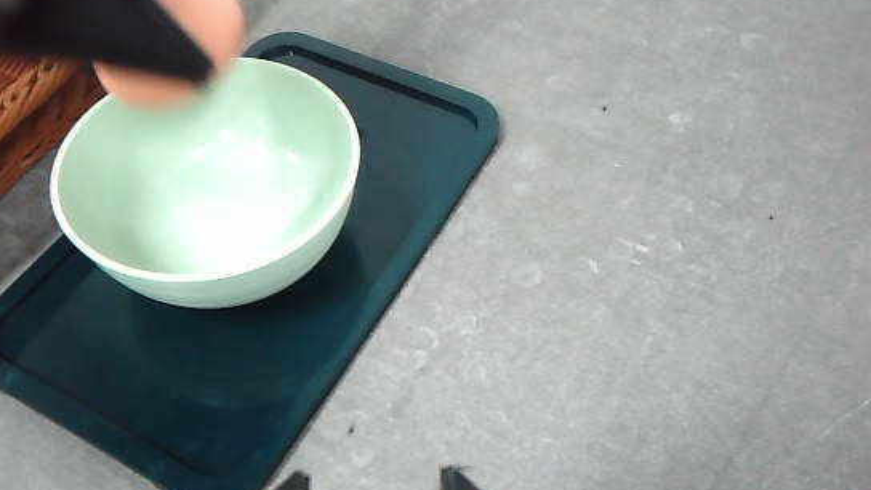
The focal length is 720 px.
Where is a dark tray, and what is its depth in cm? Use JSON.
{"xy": [200, 397], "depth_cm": 32.0}
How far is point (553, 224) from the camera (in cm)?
37.0
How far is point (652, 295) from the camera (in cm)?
34.6
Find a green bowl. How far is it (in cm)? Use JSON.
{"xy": [207, 200], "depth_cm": 36.9}
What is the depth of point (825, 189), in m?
0.376
